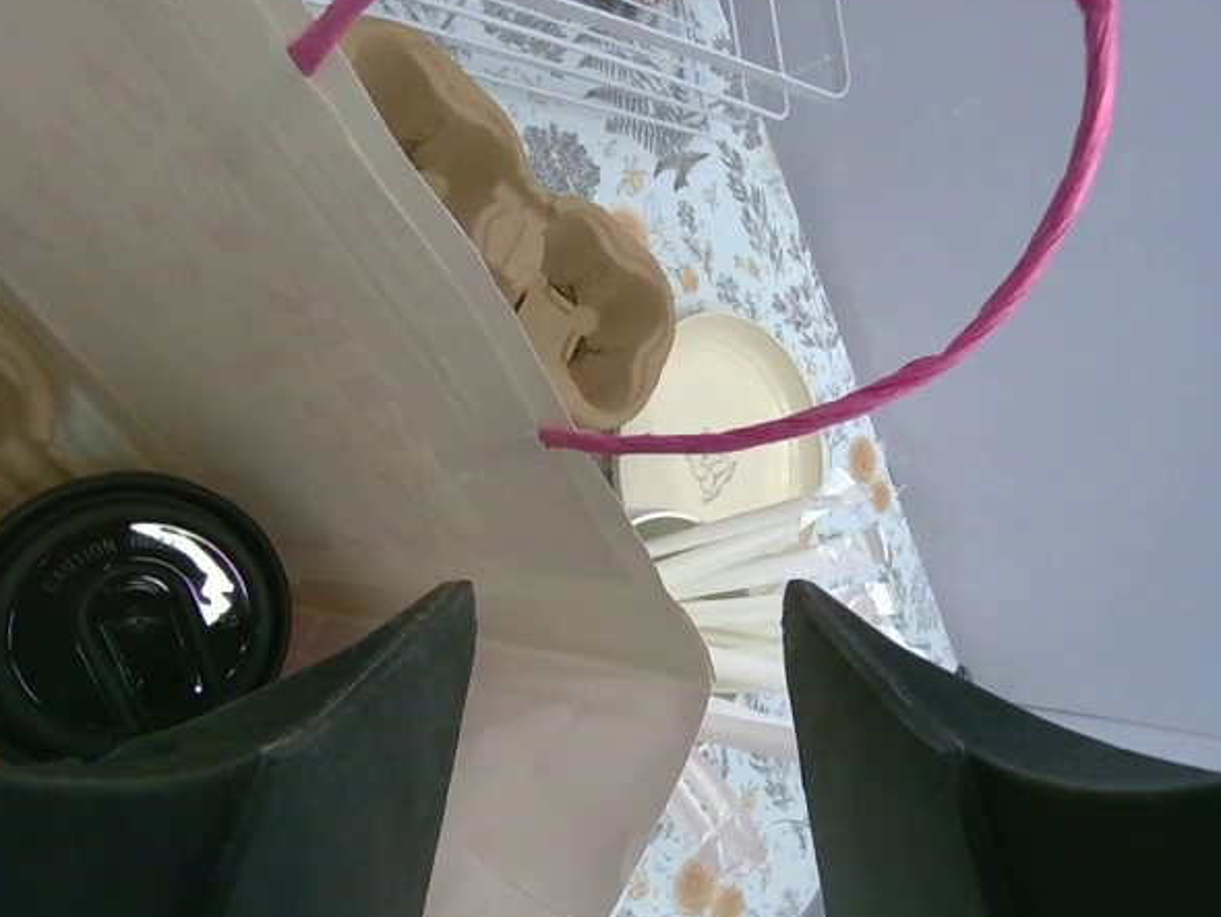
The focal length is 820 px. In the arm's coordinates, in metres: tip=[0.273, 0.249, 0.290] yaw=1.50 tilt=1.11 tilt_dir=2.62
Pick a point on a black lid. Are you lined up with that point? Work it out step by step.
Black lid: pixel (129, 593)
Spot straight below the gripper: (224, 567)
Error right in the image ≈ -0.056 m
Error up in the image ≈ -0.004 m
Image right, in the arm's axes = (cos(yaw), sin(yaw)) = (cos(1.50), sin(1.50)) = (0.071, 0.997)
Image up, in the arm's axes = (-sin(yaw), cos(yaw)) = (-0.997, 0.071)
Move = error right * image right + error up * image up = -0.056 * (0.071, 0.997) + (-0.004) * (-0.997, 0.071) = (0.000, -0.056) m
Goal = tip + move = (0.273, 0.249) + (0.000, -0.056) = (0.273, 0.193) m
Distance to move = sqrt(0.000^2 + (-0.056)^2) = 0.056 m
Lined up (within 0.02 m)? 0.056 >= 0.02, so no
